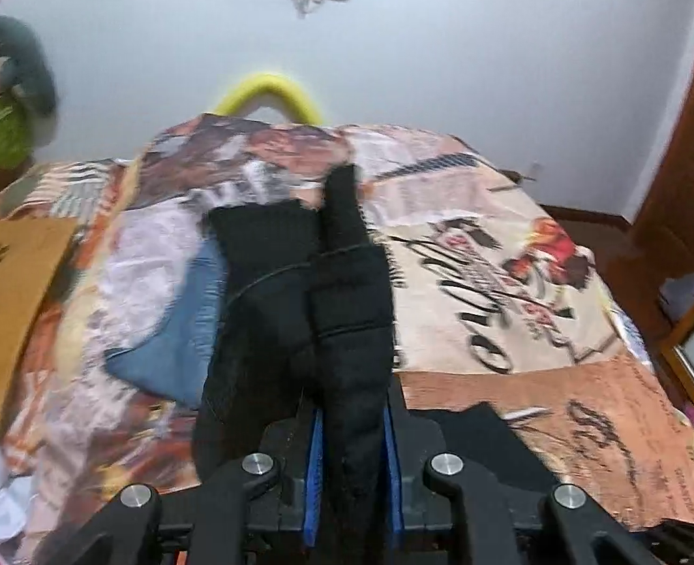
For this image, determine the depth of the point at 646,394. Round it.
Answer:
41 cm.
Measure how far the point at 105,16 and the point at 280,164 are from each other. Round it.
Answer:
108 cm.
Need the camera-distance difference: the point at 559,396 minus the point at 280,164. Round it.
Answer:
-26 cm.
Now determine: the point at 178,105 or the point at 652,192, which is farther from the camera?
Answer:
The point at 652,192.
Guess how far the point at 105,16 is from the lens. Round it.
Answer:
99 cm.
